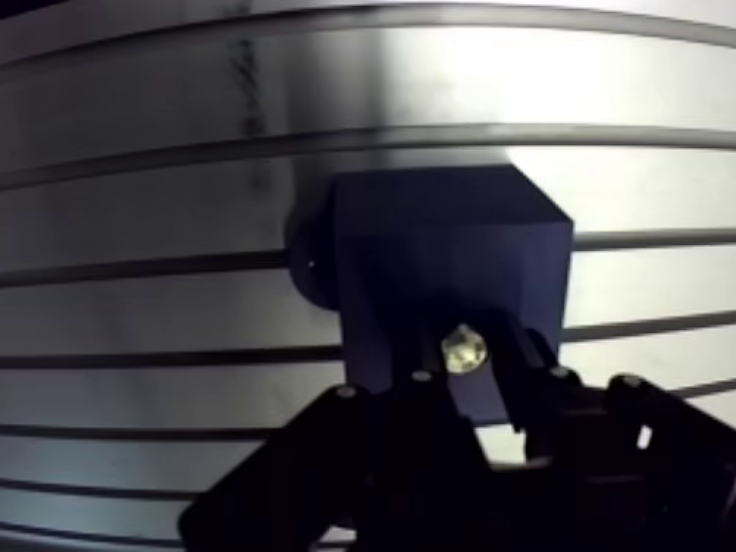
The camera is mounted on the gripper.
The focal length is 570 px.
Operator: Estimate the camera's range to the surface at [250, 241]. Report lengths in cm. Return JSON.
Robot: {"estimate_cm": 23.9}
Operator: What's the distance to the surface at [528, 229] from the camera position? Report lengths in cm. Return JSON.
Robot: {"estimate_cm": 16.9}
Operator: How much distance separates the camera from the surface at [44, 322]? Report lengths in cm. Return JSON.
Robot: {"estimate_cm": 25.3}
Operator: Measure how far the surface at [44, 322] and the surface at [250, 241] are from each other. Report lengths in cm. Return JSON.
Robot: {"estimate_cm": 12.1}
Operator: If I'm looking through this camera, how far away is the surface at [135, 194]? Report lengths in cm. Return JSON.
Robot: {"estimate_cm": 22.7}
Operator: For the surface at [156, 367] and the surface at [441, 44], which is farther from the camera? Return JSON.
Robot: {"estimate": "surface at [156, 367]"}
